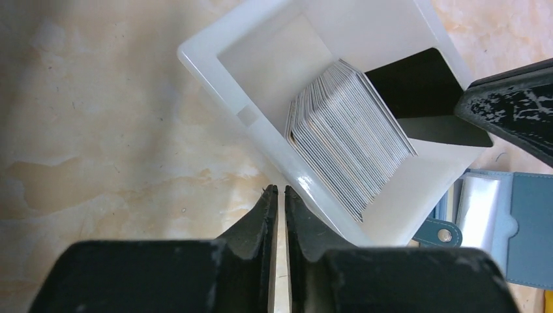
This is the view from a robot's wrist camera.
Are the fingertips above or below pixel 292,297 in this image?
In the image, the fingertips are above pixel 292,297.

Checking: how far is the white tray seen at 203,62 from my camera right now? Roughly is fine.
0.10 m or so.

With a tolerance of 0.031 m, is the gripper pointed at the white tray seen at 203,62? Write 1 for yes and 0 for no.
0

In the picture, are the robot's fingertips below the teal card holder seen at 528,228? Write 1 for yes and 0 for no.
0.

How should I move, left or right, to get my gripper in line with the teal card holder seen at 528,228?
Right!

